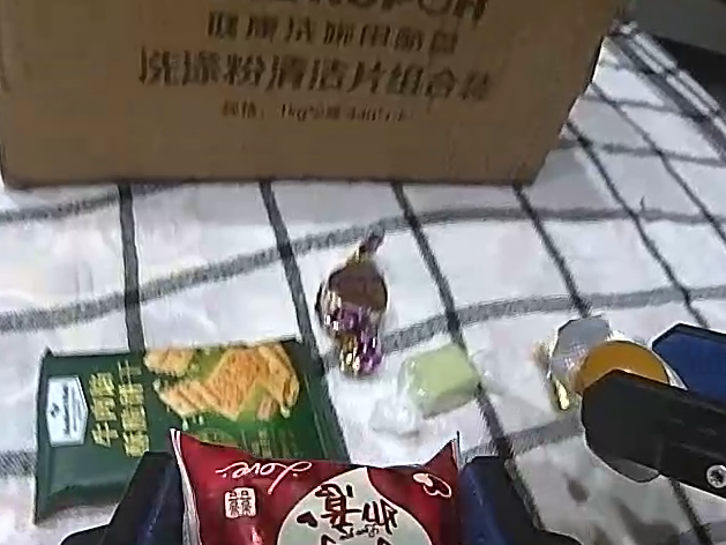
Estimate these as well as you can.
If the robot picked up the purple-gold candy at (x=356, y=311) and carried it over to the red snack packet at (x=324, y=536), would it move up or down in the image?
down
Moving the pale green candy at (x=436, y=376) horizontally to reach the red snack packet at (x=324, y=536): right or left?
left
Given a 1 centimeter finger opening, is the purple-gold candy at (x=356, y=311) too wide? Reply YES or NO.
YES.
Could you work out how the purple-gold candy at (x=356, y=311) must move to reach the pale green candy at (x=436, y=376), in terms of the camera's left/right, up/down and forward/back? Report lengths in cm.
2.5 right / 2.1 down / 0.6 back
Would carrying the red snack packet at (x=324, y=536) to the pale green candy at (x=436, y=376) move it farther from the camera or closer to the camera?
farther
